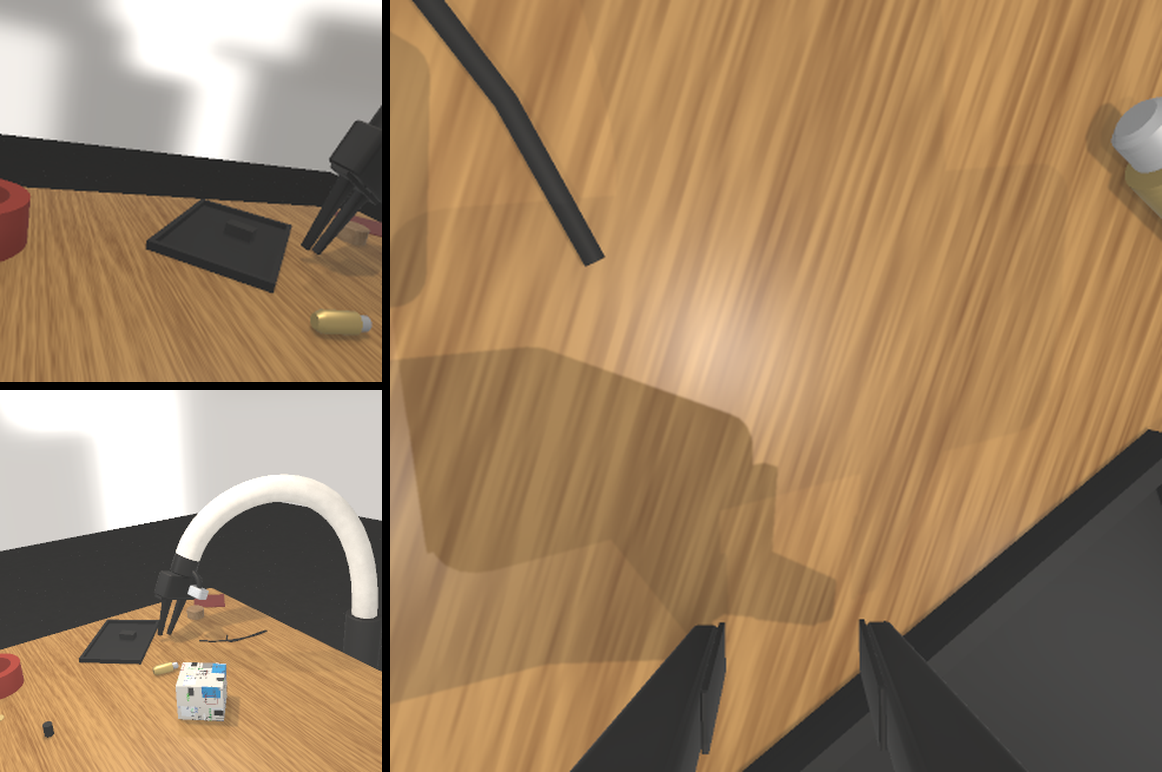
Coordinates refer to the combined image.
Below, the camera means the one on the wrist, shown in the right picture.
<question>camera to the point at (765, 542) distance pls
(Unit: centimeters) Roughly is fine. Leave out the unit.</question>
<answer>13</answer>
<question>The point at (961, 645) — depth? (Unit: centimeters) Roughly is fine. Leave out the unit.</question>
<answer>14</answer>
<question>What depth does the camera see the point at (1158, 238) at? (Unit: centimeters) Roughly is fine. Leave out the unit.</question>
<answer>15</answer>
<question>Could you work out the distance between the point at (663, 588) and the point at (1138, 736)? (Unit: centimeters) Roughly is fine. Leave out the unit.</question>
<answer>18</answer>
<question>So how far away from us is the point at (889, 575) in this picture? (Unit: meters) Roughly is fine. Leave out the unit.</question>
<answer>0.14</answer>
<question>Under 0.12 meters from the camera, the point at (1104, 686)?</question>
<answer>Nope.</answer>
